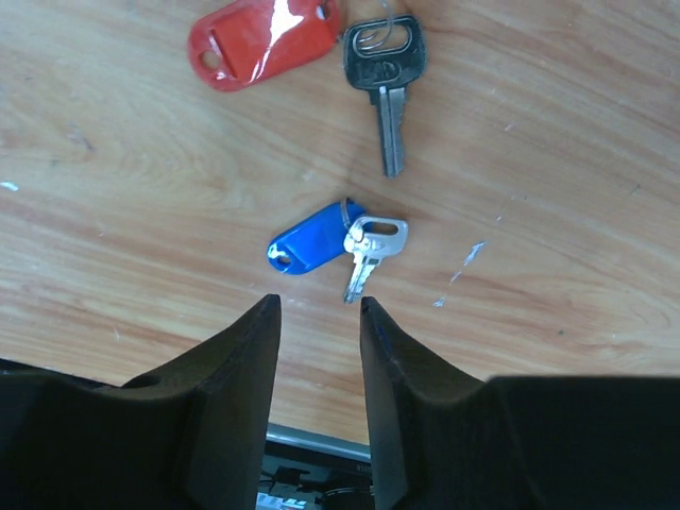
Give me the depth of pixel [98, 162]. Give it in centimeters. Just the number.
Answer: 15.6
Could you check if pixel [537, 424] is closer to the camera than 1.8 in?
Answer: yes
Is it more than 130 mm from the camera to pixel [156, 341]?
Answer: yes
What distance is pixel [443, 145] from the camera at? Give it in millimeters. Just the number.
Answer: 145
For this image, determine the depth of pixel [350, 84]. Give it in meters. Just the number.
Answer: 0.130
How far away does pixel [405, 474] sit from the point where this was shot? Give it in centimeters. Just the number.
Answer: 6.3
